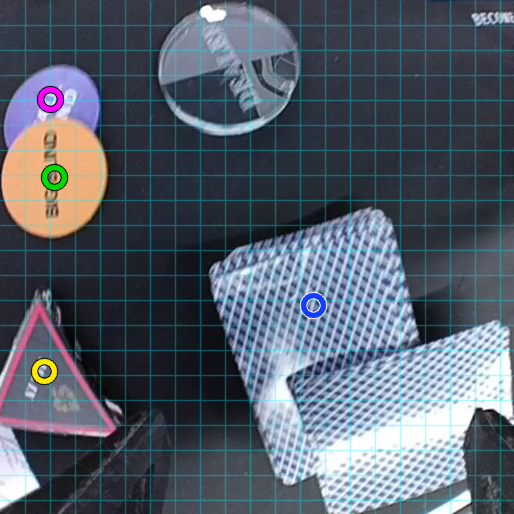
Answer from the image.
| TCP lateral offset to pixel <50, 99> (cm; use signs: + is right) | -11.5 |
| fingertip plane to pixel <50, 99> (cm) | 9.1 |
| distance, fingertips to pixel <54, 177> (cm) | 13.6 |
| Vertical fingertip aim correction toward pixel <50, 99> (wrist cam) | up |
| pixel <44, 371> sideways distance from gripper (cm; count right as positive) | -10.7 |
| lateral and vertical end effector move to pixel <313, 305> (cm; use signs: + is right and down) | (-0.1, -0.3) |
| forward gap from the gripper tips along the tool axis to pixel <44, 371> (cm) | 2.9 |
